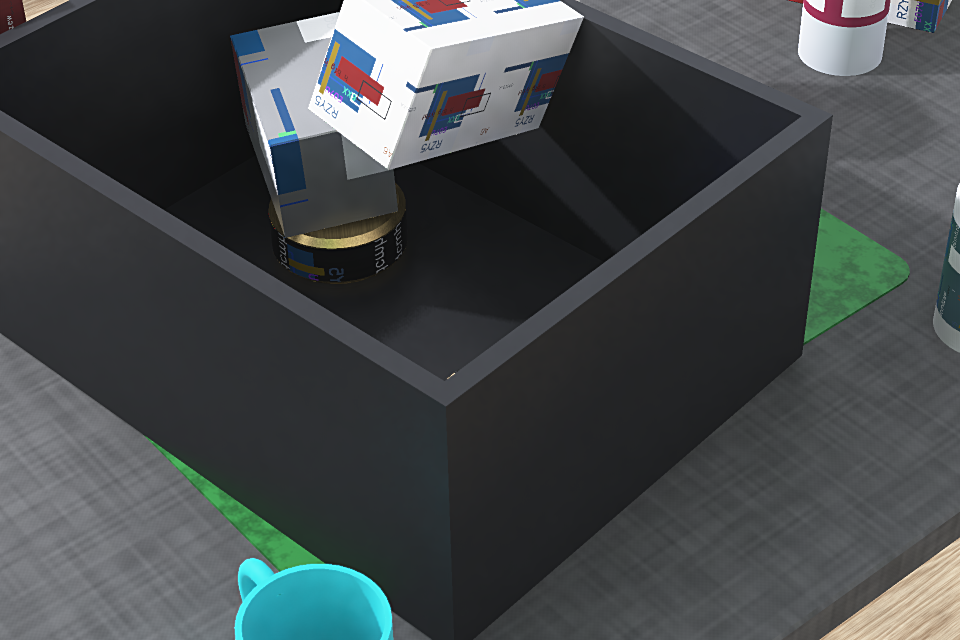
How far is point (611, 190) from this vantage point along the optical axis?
1.14 metres

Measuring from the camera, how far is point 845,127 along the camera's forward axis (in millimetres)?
1290

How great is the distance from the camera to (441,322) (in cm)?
113.3

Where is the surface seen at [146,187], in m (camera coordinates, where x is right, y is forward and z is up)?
(-0.212, 1.200, 0.084)

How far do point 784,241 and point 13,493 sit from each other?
44.2 centimetres

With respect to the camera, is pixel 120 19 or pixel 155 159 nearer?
pixel 120 19

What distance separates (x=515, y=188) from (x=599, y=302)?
0.31m

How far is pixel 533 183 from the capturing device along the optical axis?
118.4 cm

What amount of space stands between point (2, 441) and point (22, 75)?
209mm

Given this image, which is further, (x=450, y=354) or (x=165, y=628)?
(x=450, y=354)

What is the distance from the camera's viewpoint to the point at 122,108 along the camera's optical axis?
45.43 inches

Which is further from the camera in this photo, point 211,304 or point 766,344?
point 766,344

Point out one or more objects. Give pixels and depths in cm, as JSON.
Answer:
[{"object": "box", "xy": [298, 140], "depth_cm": 109.5}]

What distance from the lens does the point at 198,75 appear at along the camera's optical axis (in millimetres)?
1192

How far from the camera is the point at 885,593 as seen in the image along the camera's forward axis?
2.06 metres

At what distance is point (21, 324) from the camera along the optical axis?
110.8 centimetres

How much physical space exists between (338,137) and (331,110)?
0.08 meters

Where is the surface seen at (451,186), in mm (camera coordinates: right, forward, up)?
(-19, 1237, 87)
